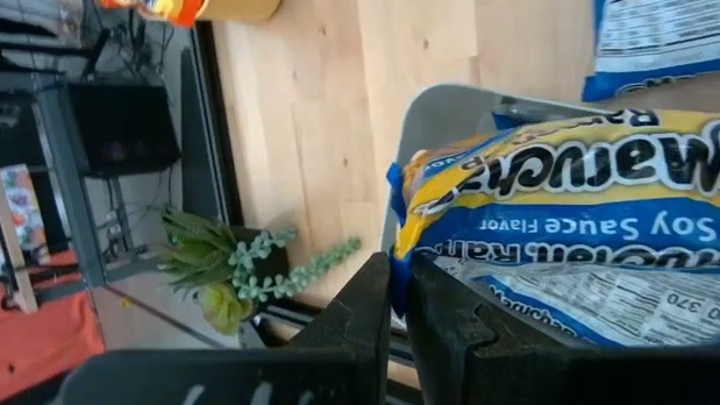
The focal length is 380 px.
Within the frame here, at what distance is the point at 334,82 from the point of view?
318mm

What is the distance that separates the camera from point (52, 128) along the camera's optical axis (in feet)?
6.854

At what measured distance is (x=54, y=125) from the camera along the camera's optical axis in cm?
208.4

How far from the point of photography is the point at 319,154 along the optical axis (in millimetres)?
346

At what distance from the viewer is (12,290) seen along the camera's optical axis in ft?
6.719

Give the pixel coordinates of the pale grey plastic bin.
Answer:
[458,113]

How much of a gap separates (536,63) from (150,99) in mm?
2466

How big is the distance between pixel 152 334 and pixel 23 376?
1.503m

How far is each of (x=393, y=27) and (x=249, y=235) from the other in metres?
0.226

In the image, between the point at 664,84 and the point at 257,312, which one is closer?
the point at 664,84

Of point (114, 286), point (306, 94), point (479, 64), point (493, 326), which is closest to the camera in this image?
point (493, 326)

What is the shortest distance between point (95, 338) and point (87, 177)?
2.899 meters

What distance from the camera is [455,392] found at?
2.62 inches

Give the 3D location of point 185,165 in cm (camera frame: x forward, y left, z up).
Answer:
(229.5, 105.7, 22.2)

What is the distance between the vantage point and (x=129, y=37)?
2.332 meters

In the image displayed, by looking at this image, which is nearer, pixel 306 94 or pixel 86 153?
pixel 306 94

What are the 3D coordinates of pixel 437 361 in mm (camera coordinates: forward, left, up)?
(74, -16, -32)

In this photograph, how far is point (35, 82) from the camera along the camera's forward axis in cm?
209.4
